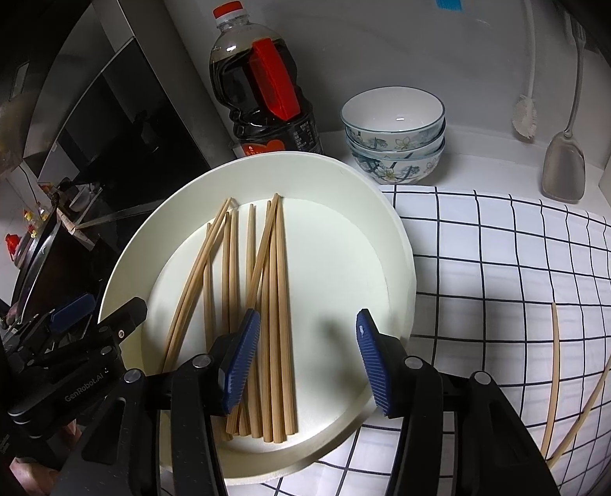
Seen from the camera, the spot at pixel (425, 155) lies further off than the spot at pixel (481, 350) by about 0.07 meters.
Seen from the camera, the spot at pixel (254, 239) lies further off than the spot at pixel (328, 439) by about 0.16 meters.
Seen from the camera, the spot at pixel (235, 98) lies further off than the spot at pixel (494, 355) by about 0.08 meters.
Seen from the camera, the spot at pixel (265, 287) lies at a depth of 0.21 meters.
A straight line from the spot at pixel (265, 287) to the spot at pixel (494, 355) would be 0.21 meters long.
